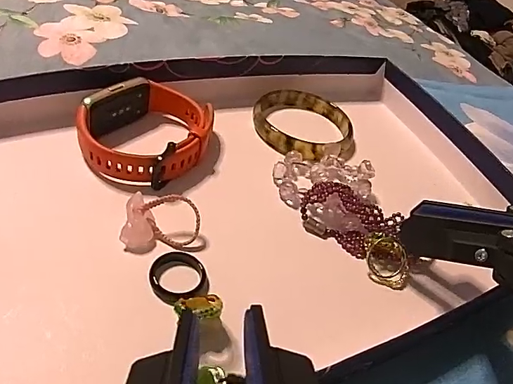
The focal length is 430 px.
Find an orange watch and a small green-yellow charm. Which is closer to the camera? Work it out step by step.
Orange watch: pixel (115, 107), depth ≈ 21.9 cm
Small green-yellow charm: pixel (213, 304), depth ≈ 15.3 cm
Depths: 15.3 < 21.9
Closer to the camera: small green-yellow charm
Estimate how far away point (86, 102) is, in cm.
20.6
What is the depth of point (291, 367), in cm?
9.5
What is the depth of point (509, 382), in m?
0.151
